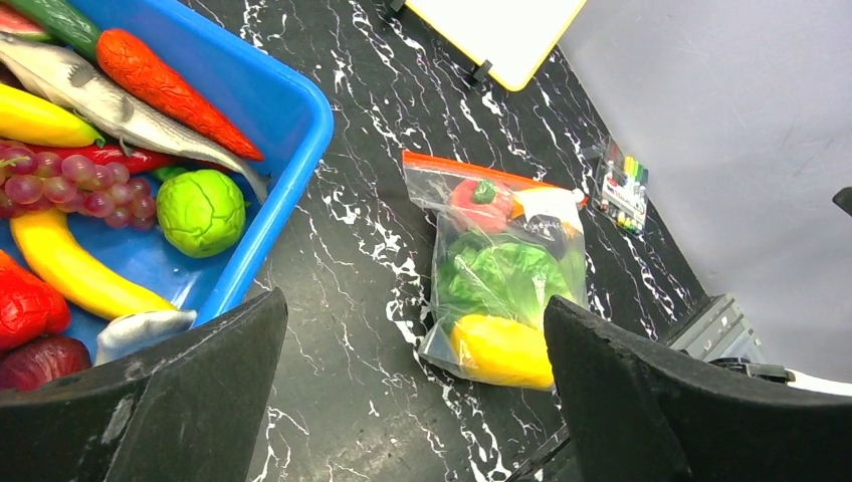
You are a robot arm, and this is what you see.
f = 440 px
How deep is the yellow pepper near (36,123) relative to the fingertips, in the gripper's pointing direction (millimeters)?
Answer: 170
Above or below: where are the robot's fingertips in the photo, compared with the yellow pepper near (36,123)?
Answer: below
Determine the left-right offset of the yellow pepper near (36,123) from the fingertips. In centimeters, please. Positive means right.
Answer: -26.1
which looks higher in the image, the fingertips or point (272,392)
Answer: the fingertips
